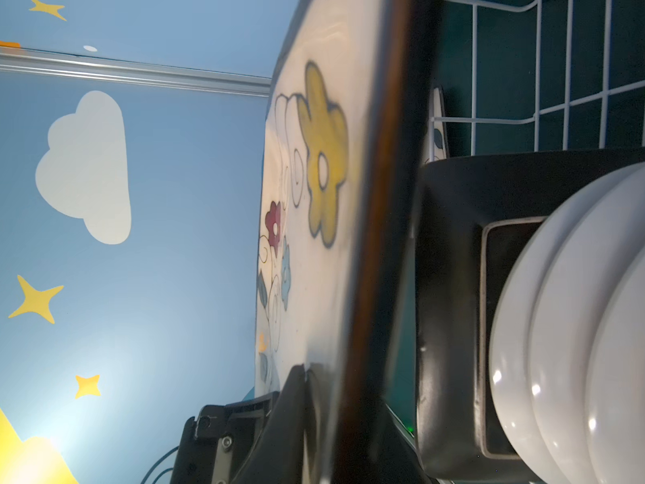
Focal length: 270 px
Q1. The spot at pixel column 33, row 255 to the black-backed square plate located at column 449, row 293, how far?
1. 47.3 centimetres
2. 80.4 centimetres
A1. 2

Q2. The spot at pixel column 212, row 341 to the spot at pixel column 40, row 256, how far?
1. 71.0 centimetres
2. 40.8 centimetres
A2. 2

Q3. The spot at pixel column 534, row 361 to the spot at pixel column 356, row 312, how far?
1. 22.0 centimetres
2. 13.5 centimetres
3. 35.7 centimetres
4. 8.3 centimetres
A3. 2

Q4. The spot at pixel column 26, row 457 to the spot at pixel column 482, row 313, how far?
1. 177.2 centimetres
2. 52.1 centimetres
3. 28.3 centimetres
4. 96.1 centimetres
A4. 4

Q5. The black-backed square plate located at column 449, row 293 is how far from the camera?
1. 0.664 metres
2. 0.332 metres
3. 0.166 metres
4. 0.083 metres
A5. 3

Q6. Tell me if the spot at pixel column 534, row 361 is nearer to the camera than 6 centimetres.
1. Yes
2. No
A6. 2

